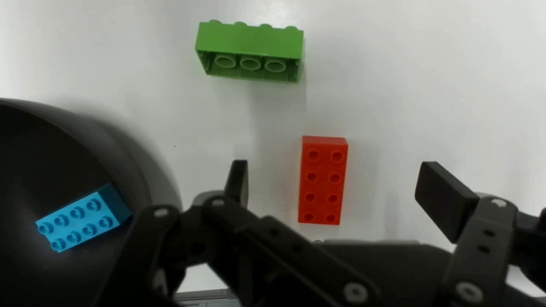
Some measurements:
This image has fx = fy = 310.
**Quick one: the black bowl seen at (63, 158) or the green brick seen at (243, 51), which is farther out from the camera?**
The black bowl is further.

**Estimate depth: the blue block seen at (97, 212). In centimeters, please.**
Estimated at 22.6 centimeters.

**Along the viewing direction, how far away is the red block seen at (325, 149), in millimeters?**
The red block seen at (325, 149) sits about 209 millimeters away.

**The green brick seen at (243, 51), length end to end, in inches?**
Maybe 2.5 inches.

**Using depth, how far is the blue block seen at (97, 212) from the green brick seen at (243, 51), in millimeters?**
About 156 millimeters apart.

